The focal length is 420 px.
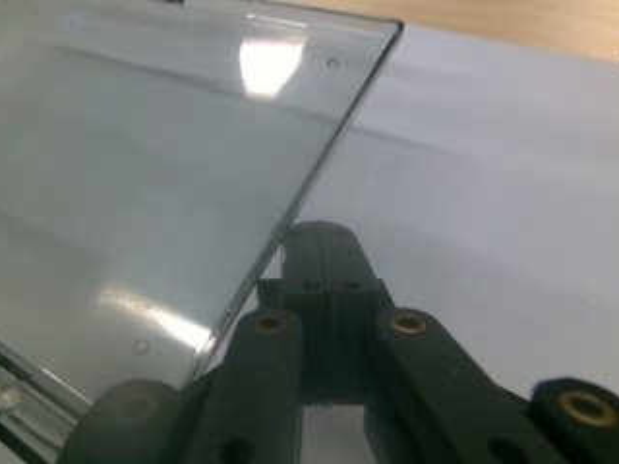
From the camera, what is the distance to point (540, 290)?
120 mm

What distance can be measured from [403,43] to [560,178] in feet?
0.268

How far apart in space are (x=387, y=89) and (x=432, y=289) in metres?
0.081

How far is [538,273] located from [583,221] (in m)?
0.023

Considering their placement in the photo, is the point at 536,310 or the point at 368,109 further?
the point at 368,109

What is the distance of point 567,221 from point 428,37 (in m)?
0.093

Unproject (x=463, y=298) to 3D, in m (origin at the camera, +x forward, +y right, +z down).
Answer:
(0.120, 0.042, 0.019)

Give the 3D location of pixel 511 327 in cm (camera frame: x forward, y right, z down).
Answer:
(11.5, 5.3, 2.5)

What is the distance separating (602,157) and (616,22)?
0.105 metres

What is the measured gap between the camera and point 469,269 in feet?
0.408

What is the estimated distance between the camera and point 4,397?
6.1 cm

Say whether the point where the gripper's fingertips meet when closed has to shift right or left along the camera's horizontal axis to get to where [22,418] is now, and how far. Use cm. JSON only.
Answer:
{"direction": "left", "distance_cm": 4.3}

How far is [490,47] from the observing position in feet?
0.553

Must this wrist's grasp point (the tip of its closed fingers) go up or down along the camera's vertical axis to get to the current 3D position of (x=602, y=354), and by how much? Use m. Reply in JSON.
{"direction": "down", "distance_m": 0.022}

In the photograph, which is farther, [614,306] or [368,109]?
[368,109]

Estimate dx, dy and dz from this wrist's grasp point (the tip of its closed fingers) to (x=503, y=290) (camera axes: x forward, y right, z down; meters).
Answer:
(0.008, 0.053, 0.008)

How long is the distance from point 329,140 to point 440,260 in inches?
2.17

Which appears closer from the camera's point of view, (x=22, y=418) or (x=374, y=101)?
(x=22, y=418)

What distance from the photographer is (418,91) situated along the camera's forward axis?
0.527 ft

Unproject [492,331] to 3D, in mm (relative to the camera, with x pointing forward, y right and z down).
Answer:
(115, 48, 26)

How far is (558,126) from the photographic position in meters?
0.147

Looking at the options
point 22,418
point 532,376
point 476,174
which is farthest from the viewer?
point 476,174

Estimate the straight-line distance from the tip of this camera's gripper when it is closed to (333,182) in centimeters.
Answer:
3.9

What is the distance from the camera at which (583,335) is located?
0.370 ft

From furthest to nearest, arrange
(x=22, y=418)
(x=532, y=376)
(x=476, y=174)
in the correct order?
(x=476, y=174)
(x=532, y=376)
(x=22, y=418)

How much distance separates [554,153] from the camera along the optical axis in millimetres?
142

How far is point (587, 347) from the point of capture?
0.366ft
